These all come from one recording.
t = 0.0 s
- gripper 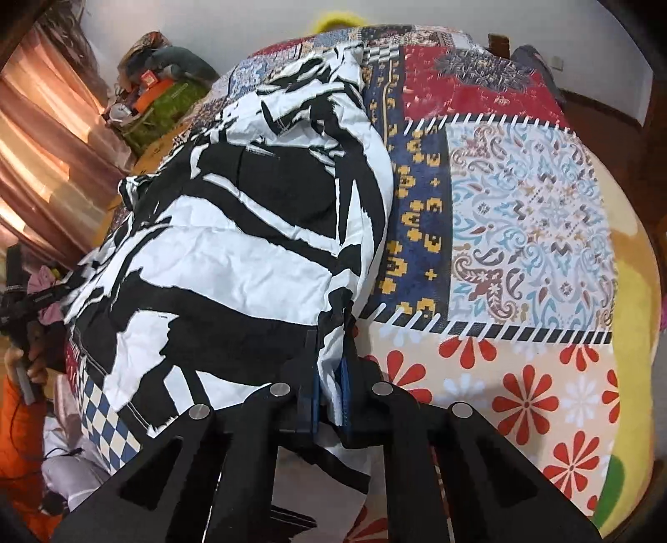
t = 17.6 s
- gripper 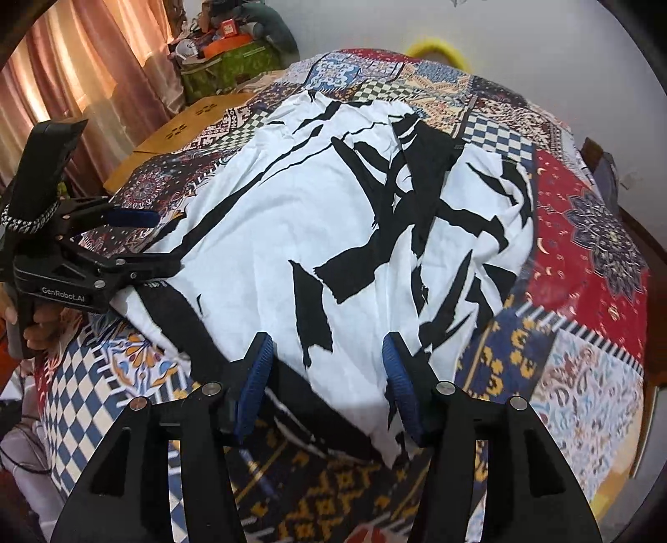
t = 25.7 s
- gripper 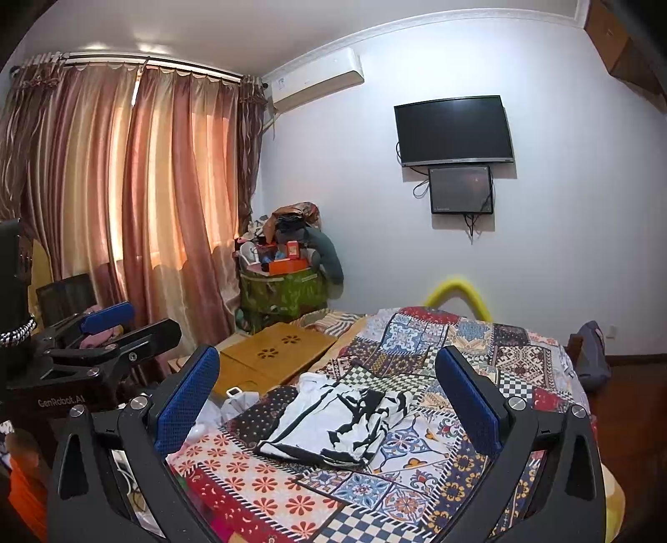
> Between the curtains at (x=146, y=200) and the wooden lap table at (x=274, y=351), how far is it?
Approx. 133.0 centimetres.
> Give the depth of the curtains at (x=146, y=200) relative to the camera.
Approx. 134.8 centimetres.
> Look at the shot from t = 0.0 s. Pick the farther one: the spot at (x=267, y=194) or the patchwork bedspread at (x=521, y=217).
The spot at (x=267, y=194).
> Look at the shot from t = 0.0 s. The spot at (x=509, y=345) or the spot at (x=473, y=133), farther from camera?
The spot at (x=473, y=133).
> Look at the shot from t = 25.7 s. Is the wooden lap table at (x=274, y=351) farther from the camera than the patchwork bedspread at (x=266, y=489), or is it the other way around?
The wooden lap table.
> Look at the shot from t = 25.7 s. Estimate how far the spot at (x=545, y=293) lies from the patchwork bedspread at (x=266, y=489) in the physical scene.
Approx. 171.5 centimetres.
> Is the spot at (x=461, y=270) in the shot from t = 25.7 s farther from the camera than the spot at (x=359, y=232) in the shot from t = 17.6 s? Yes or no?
Yes.
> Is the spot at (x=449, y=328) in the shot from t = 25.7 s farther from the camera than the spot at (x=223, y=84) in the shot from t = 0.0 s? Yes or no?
Yes.
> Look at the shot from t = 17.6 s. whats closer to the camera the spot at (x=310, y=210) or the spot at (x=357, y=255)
The spot at (x=357, y=255).
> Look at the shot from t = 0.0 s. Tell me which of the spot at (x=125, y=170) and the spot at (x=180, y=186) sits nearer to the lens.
The spot at (x=180, y=186).
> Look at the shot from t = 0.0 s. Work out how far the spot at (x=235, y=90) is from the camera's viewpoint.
Approx. 55.0 centimetres.
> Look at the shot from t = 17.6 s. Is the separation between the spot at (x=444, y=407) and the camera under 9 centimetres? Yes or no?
Yes.
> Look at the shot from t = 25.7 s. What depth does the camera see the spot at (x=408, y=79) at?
Approx. 133.9 centimetres.
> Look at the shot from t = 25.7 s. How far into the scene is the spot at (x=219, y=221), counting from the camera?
Approx. 190.4 centimetres.
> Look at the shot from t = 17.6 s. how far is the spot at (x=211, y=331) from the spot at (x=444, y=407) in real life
Approx. 12.2 centimetres.
